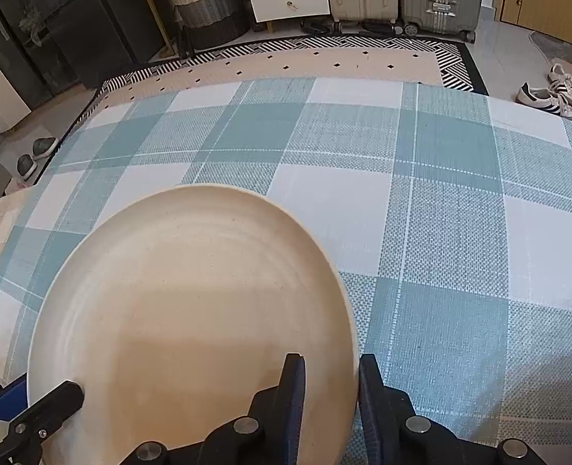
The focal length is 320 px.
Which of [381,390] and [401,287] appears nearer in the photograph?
[381,390]

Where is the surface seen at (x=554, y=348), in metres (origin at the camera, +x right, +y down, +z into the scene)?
(0.152, 0.060, 0.125)

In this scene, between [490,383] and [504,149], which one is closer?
[490,383]

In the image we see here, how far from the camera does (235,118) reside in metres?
0.285

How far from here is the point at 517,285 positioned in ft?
0.495

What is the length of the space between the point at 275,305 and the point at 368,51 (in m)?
1.420

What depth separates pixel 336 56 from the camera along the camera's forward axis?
1.248 metres

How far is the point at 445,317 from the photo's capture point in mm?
153

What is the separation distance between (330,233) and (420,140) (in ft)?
0.352

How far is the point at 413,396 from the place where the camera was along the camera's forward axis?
0.446ft

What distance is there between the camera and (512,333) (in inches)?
5.43

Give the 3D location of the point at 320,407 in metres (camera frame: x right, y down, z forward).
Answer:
(0.013, 0.072, 0.118)

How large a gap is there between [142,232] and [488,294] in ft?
0.719

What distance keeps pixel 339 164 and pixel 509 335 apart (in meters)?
0.159

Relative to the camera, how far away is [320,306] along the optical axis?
151mm

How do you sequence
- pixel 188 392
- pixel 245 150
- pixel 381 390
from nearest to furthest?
pixel 381 390, pixel 188 392, pixel 245 150

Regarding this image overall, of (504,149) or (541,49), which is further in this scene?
(541,49)

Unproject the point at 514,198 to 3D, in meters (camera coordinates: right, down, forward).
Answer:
(0.156, -0.030, 0.181)

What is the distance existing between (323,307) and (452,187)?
4.94 inches

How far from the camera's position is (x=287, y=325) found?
157 mm

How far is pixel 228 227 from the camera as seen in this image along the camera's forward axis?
0.185m

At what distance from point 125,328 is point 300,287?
0.377ft

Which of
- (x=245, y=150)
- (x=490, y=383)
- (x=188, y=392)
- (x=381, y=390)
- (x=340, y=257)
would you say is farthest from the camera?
(x=245, y=150)
